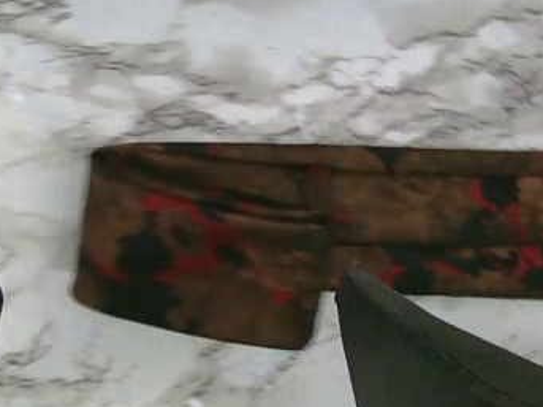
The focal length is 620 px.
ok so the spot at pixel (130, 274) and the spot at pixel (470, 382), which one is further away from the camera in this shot spot at pixel (130, 274)
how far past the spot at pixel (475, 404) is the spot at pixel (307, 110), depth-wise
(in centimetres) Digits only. 20.2
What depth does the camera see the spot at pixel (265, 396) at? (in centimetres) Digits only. 28.9
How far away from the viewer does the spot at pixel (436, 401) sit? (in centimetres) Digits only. 9.3
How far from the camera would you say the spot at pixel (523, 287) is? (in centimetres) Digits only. 30.6
